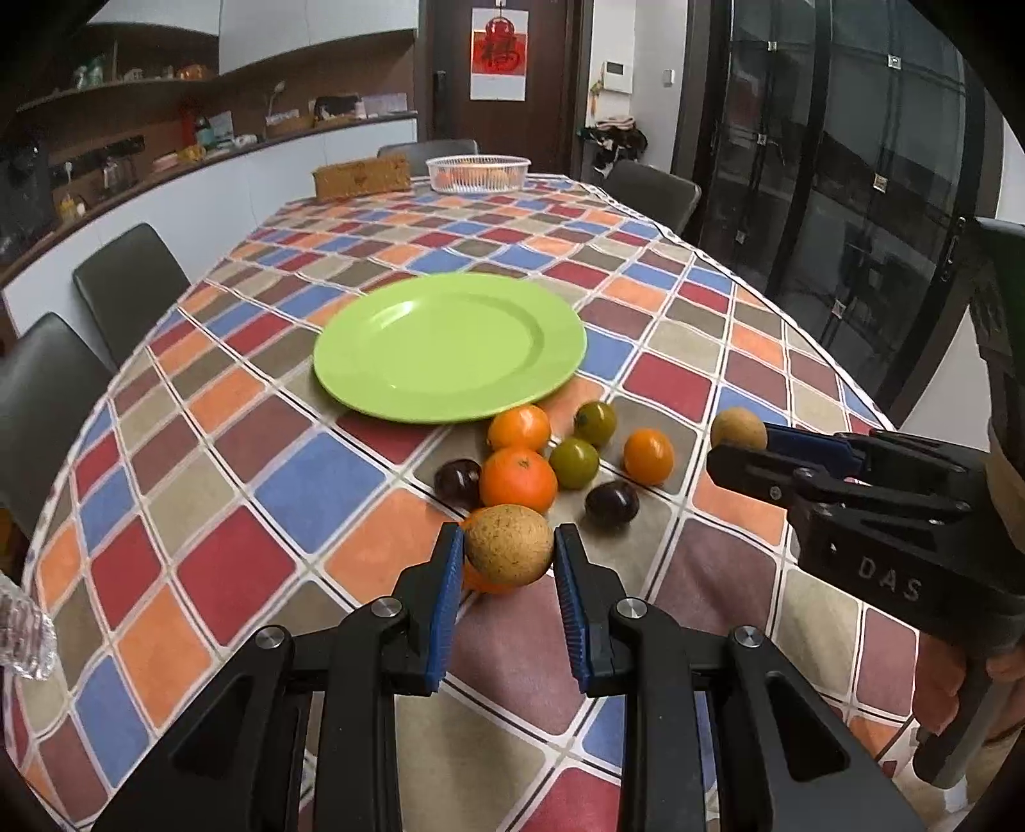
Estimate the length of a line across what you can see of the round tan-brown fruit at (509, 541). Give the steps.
Real size ≈ 2.4 cm
Edges: (509, 505), (509, 584)
Apparent size = 584 - 505 = 79 px
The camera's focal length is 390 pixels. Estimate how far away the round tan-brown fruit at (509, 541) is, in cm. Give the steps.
Depth = focal length · real size / apparent size = 390 · 2.4 / 79 = 11.8 cm
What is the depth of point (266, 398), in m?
0.277
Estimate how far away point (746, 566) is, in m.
0.189
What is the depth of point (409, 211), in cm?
67.6
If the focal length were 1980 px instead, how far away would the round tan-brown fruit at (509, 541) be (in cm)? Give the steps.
Depth = focal length · real size / apparent size = 1980 · 2.4 / 79 = 60.2 cm
